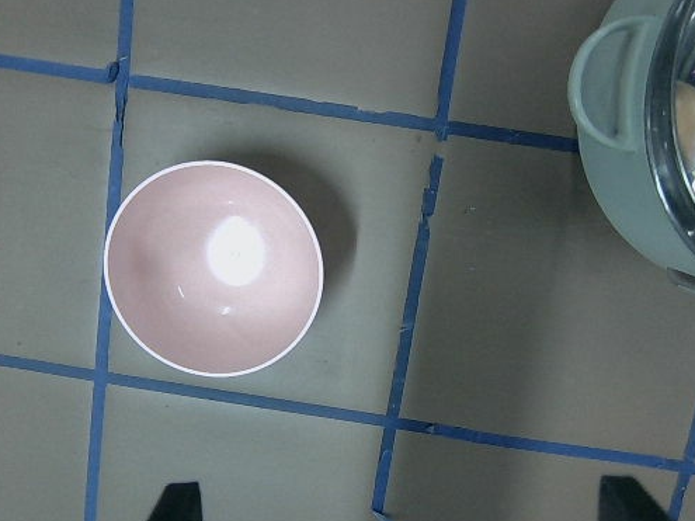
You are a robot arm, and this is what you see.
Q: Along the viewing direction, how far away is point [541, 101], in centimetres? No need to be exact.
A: 47 centimetres.
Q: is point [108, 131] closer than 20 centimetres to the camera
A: No.
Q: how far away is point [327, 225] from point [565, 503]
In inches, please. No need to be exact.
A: 12 inches.
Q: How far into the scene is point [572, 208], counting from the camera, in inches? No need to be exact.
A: 19 inches.
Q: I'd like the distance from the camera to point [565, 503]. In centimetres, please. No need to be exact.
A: 53 centimetres.
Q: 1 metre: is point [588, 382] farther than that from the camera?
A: No.
